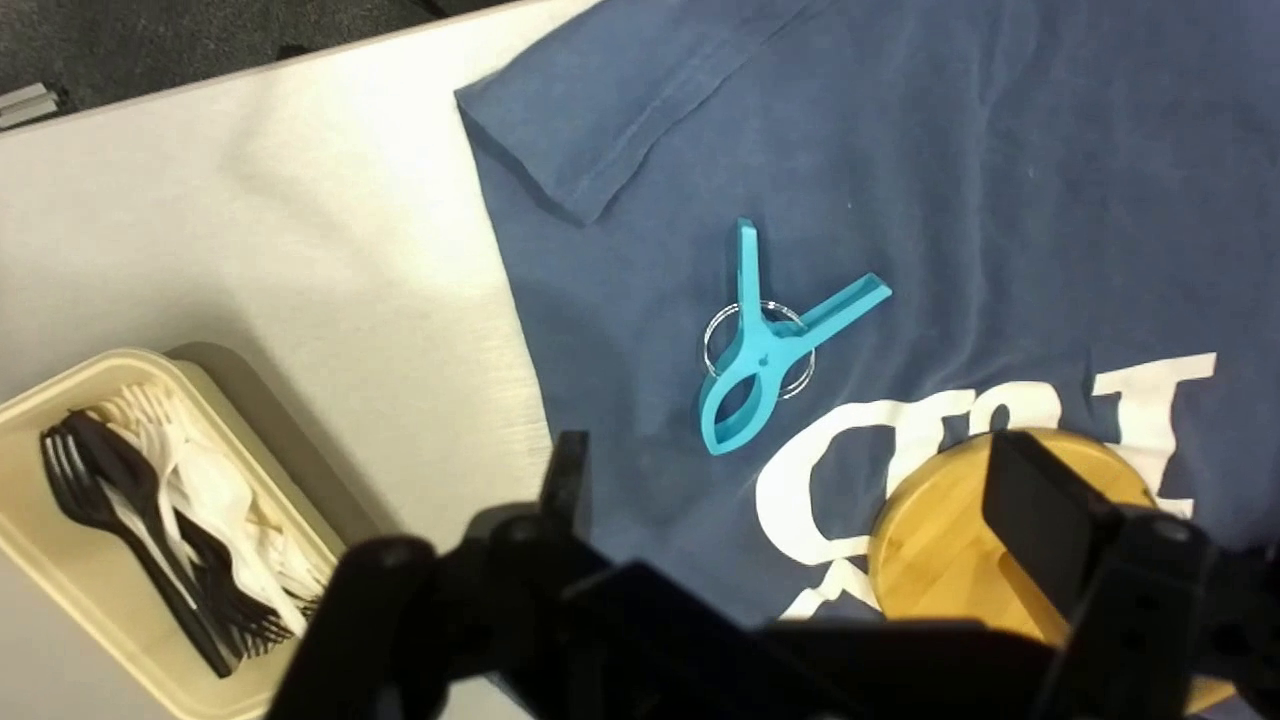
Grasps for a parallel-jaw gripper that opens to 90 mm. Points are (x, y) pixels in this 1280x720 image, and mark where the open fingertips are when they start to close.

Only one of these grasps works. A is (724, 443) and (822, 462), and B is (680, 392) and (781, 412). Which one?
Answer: B

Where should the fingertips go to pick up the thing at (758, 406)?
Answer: [[686, 322], [804, 371]]

